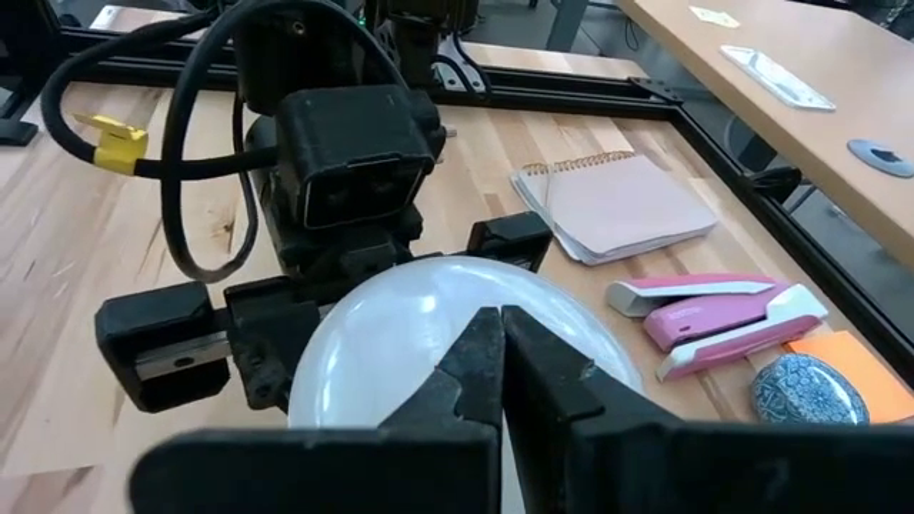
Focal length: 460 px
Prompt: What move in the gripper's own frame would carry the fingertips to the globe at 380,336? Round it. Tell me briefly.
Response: Estimate: 3 cm left, 1 cm down and 1 cm forward.

